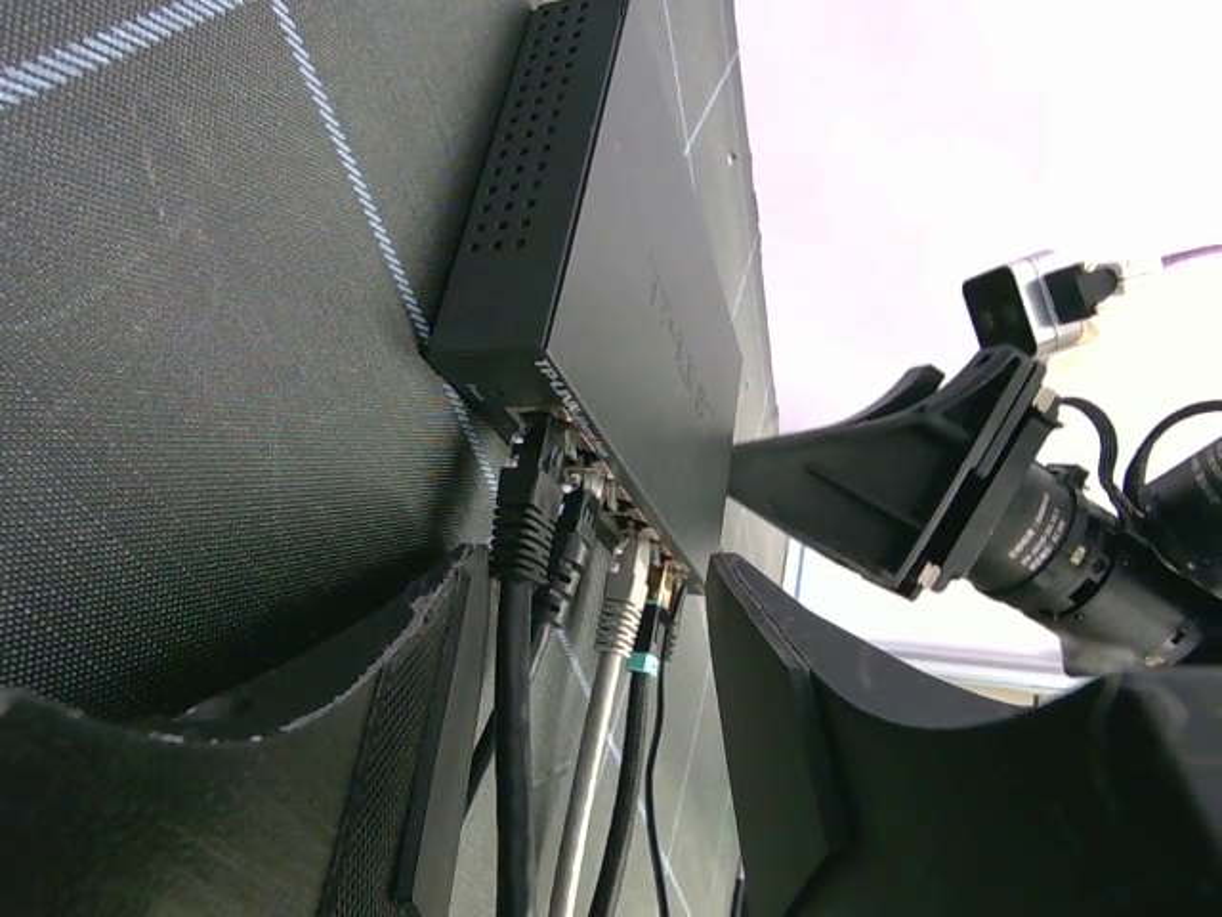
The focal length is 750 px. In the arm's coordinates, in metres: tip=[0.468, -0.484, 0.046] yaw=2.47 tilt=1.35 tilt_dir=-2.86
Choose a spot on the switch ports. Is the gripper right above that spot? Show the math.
Switch ports: pixel (596, 478)
Spot straight below the gripper: (554, 553)
Offset right in the picture ≈ 0.020 m
Offset up in the picture ≈ 0.016 m
Picture right, in the arm's axes = (cos(yaw), sin(yaw)) = (cos(2.47), sin(2.47)) = (-0.783, 0.622)
Picture up, in the arm's axes = (-sin(yaw), cos(yaw)) = (-0.622, -0.783)
Move = offset right × picture right + offset up × picture up = 0.020 × (-0.783, 0.622) + 0.016 × (-0.622, -0.783) = (-0.026, 0.000) m
Goal = tip + move = (0.468, -0.484) + (-0.026, 0.000) = (0.442, -0.484) m
Distance to move = √((-0.026)² + 0.000²) = 0.026 m
Lined up (within 0.02 m)? 0.026 ≥ 0.02, so no
